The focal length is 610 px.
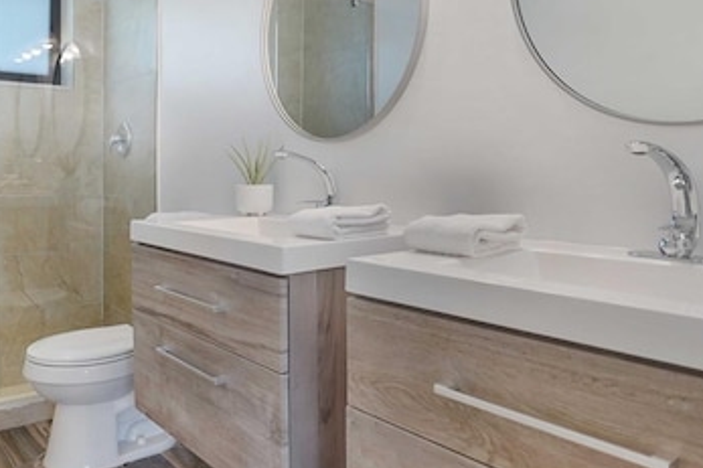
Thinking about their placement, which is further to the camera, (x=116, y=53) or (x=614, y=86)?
(x=116, y=53)

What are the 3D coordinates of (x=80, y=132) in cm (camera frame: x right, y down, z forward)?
(-133, -50, 285)

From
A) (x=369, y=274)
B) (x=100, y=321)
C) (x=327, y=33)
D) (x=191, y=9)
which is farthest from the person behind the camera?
(x=100, y=321)

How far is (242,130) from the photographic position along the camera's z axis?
2.19 m

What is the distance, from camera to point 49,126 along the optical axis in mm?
2733

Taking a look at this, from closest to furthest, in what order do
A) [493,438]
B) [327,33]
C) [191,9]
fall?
[493,438] < [327,33] < [191,9]

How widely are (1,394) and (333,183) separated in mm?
1796

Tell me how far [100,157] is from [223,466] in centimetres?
195

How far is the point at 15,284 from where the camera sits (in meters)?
2.70

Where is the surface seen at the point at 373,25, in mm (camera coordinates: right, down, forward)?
(60, -591, 1663)

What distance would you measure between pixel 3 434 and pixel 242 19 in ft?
6.19

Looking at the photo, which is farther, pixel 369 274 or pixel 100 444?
pixel 100 444

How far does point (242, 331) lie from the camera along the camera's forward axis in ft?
4.57

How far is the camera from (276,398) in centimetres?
132

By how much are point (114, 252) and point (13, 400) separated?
75cm

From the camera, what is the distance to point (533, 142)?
134 centimetres

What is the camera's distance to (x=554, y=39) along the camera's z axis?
129 cm

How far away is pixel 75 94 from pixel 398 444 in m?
2.48

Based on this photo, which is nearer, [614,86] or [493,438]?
[493,438]

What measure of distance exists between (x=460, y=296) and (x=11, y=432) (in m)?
2.25

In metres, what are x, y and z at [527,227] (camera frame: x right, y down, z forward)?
(0.38, -0.02, 1.36)

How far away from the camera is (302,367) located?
133 centimetres

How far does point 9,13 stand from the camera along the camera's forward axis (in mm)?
2566
